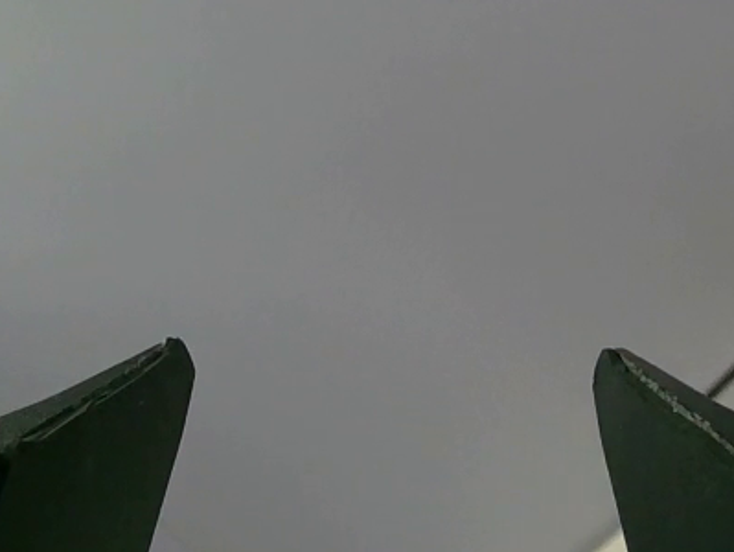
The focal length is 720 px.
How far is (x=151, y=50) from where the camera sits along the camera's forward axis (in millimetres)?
604

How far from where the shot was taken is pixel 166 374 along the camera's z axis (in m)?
0.140

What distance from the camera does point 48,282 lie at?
0.674 m

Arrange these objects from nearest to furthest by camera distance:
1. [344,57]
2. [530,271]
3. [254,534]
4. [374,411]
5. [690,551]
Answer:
[690,551] → [344,57] → [530,271] → [374,411] → [254,534]

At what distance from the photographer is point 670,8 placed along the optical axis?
0.563 meters

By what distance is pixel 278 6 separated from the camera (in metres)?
0.584

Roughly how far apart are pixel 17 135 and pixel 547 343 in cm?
50.0

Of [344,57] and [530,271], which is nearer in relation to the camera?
[344,57]

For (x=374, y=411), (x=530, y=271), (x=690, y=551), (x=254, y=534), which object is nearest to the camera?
(x=690, y=551)

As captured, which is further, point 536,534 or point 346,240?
point 536,534

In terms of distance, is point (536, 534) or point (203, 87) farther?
point (536, 534)

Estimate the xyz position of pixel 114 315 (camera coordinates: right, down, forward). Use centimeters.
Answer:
(-23.1, 3.6, 67.9)

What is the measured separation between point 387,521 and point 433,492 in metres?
0.058

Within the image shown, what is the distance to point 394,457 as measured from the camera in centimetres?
70.4

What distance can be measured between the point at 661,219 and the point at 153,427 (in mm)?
570

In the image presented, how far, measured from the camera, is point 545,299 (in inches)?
25.33

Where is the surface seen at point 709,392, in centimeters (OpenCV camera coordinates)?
(32.6, 11.2, 66.3)

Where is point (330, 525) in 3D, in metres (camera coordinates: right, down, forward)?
(-0.036, 0.252, 0.733)

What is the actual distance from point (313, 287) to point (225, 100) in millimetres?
178

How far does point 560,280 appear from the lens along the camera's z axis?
0.637 metres

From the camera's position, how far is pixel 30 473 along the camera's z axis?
0.094m

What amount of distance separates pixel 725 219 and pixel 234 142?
1.417 feet

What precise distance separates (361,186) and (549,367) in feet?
0.791
